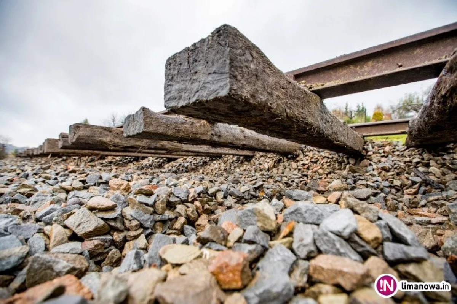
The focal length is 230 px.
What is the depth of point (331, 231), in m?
0.644
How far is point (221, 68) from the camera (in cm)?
67.2
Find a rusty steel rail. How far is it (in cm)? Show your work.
Pixel: (381, 127)
Edge pixels: (352, 129), (407, 125)
Size in pixels = √((407 − 352)² + (129 − 125)²) = 55 px
Real size ≈ 50.0 cm
Depth = focal length × real size / size in pixels = 230 × 50.0 / 55 = 209.1 cm
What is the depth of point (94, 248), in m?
0.892
